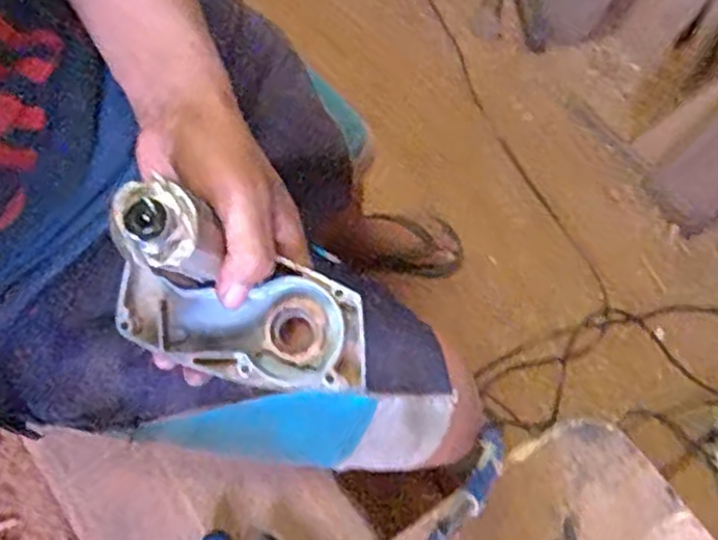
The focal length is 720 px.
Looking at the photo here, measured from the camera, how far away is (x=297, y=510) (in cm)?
56.6

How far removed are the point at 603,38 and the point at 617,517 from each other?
1121 millimetres

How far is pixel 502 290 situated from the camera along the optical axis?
52.54 inches

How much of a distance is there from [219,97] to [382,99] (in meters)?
1.137

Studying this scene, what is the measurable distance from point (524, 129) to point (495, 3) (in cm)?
26.4

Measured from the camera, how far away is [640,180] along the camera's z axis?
4.414ft

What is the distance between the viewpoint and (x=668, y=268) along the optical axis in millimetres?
1297

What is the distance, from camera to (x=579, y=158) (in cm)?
136.6

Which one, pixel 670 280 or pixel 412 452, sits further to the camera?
pixel 670 280

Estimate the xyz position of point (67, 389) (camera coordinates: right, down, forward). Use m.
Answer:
(-0.189, 0.078, 0.470)

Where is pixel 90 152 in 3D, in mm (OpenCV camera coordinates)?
(-158, -69, 425)

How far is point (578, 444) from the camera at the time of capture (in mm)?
557

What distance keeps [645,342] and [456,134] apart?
52.7cm

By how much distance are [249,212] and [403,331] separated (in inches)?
8.04

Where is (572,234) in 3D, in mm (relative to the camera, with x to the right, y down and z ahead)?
(397, -67, 1347)

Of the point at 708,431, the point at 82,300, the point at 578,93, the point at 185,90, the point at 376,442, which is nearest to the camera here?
the point at 185,90

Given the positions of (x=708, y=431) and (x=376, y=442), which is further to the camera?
(x=708, y=431)

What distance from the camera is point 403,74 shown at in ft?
4.832

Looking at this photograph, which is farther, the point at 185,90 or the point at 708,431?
the point at 708,431

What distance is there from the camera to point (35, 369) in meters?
0.463

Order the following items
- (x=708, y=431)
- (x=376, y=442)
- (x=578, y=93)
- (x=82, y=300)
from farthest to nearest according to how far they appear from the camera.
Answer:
(x=578, y=93) > (x=708, y=431) > (x=376, y=442) > (x=82, y=300)

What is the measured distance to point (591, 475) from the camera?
551 millimetres

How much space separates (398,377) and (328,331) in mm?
133
